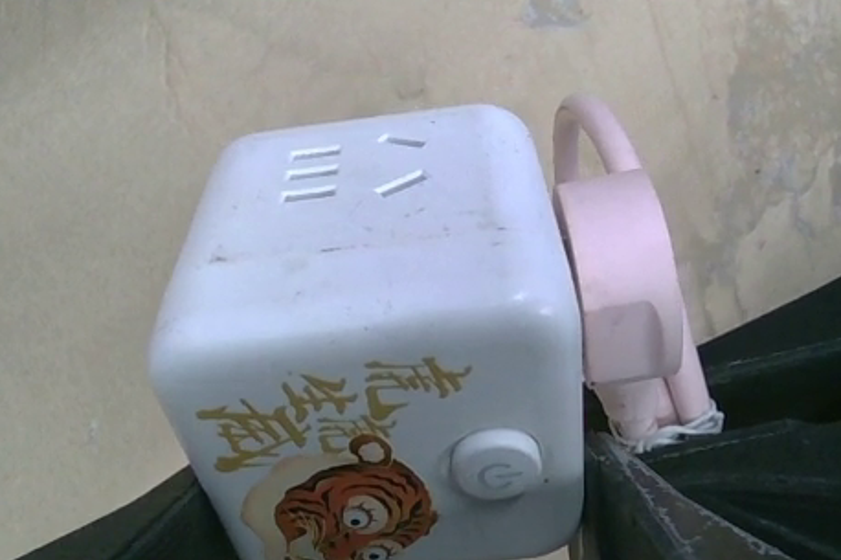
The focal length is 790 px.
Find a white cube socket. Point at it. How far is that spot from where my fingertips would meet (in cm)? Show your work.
Where the fingertips would meet: pixel (421, 446), depth ≈ 14.8 cm
White cube socket: pixel (368, 346), depth ≈ 9.7 cm
Forward = object depth - fingertip depth = 9.7 - 14.8 = -5.1 cm
Right of the fingertips ≈ -0.4 cm
Down from the fingertips ≈ -2.1 cm
Total distance = √(forward² + right² + down²) = √((-5.1)² + (-0.4)² + (-2.1)²) = 5.5 cm
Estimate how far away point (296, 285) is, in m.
0.101
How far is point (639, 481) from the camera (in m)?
0.122
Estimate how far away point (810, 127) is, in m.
0.376
